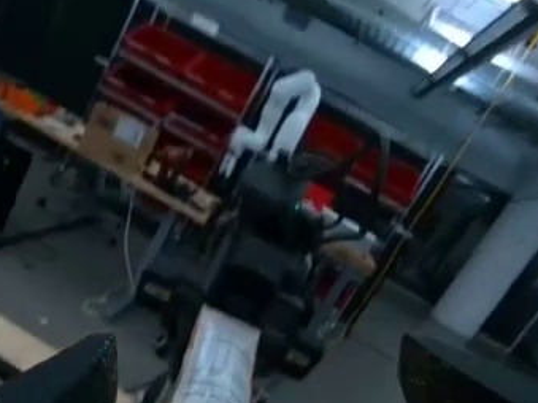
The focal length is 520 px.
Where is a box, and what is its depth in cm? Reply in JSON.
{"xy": [118, 138], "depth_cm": 273.0}
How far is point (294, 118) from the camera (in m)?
2.445
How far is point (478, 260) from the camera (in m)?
4.839
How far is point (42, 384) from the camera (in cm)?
7.9
